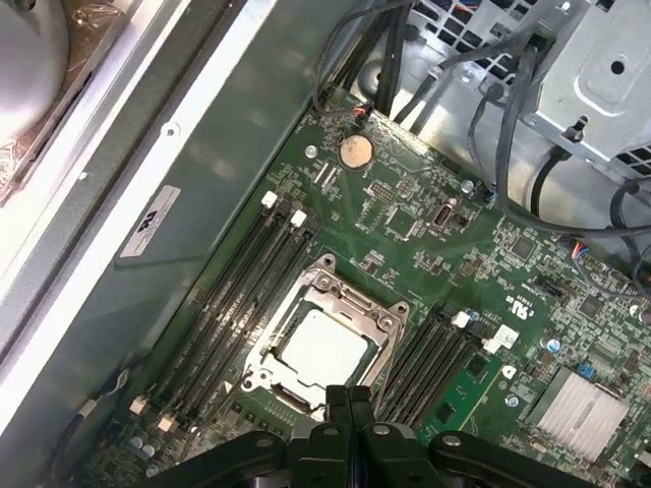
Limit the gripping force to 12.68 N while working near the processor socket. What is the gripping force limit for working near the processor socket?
12.68 N
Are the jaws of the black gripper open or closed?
closed
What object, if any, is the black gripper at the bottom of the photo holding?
nothing
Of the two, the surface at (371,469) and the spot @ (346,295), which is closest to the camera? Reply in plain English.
In the comparison between the surface at (371,469) and the spot @ (346,295), the closer to the camera is the surface at (371,469).
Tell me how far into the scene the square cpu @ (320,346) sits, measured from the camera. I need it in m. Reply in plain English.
The camera's distance to the square cpu @ (320,346) comes out to 0.248 metres.
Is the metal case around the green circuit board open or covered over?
open
